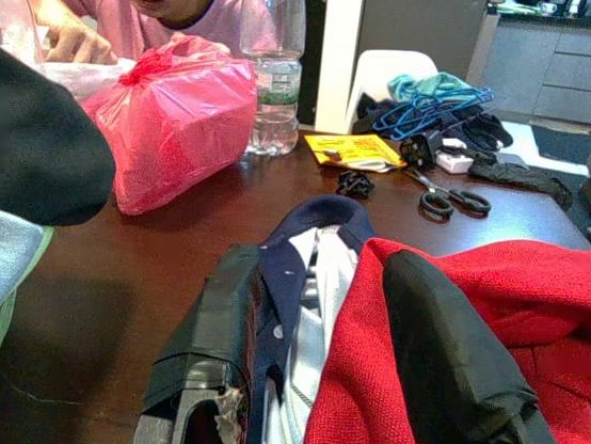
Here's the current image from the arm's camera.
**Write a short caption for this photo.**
Gripper over clothes on a cluttered table

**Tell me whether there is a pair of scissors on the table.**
Yes, a pair of scissors with black handles is on the table.

**If I drew a straight line from the spot at (142, 239) to the spot at (107, 236), how long would it be in cm? Digits only.**
3.1

**camera to the spot at (409, 306) distance pls
Give it in cm. Digits only.**
8.8

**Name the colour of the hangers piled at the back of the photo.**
The hangers are blue.

**Guess how far the spot at (83, 199) is from the lens. Give it in cm. Digits only.**
21.0

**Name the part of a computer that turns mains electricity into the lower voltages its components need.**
The power supply unit

